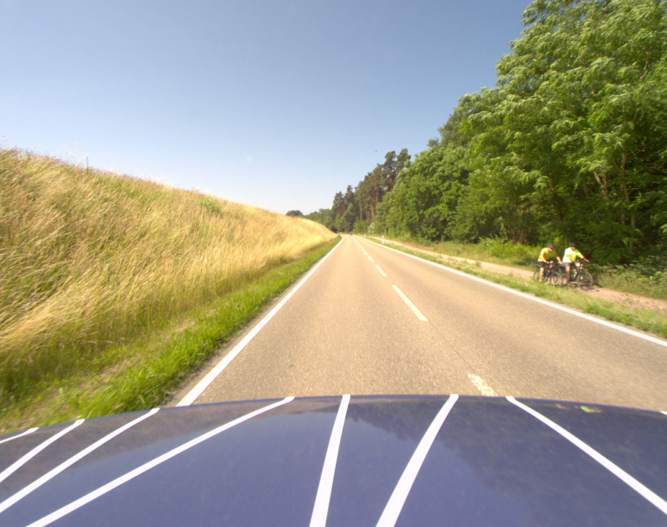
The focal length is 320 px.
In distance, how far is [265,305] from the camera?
7641 millimetres

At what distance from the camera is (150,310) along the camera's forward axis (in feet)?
21.1

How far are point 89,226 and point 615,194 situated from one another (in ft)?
61.8

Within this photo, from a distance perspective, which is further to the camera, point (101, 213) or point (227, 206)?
point (227, 206)

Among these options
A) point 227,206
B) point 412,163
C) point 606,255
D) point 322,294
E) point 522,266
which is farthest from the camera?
point 412,163

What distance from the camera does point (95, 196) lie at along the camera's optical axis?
9.81m

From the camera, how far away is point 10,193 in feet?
25.8

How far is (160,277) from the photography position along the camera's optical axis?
725 centimetres

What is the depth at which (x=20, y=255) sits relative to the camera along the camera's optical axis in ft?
18.7

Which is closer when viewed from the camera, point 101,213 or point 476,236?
point 101,213

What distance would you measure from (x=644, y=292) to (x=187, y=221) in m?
18.4

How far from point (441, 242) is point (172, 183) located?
102ft

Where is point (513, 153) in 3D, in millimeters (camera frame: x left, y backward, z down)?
(-7999, -13350, -4830)

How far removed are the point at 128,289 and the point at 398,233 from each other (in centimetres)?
6951

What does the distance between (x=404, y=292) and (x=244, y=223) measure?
17.1 metres

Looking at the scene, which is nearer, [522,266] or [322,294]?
[322,294]

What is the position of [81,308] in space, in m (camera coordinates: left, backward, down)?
(3.69, -4.94, 0.64)

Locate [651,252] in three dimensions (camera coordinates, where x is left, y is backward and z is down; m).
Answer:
(-12.95, -12.39, -0.43)

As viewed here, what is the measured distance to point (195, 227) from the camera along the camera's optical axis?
15102mm

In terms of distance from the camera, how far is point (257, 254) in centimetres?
1493

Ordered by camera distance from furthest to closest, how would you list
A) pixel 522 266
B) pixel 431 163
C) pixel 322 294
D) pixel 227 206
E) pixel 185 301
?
pixel 431 163 > pixel 227 206 > pixel 522 266 > pixel 322 294 > pixel 185 301

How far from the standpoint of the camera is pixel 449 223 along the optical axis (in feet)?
117

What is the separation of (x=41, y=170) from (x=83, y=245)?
4613mm
